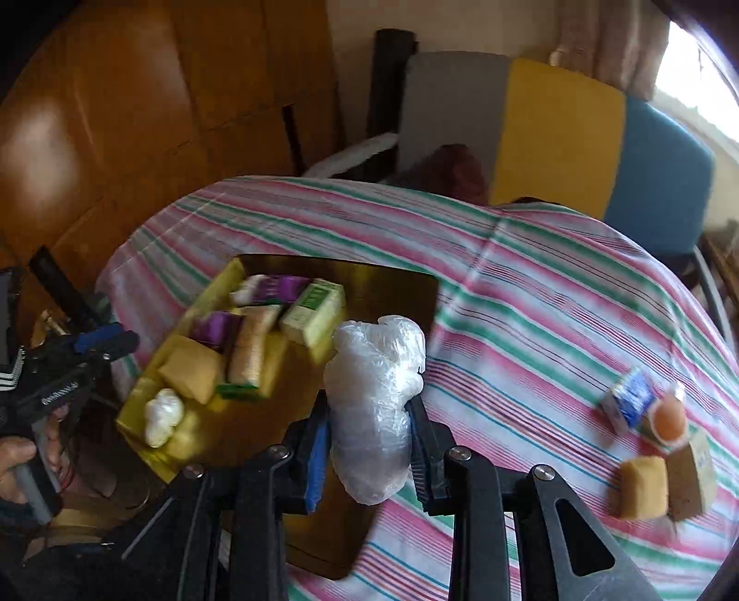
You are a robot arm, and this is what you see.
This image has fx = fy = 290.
Measure how much further back the spot at (463,159) is relative to the spot at (512,288). Give it in cm.
Roughly 41.3 cm farther from the camera.

which is deeper the spot at (205,265) or the spot at (365,358)
The spot at (205,265) is the farther one.

Is the spot at (578,246) less than 80 cm out from the lens?
yes

please estimate depth for the spot at (127,347)
Give it in cm.
It's 17.6 cm away.

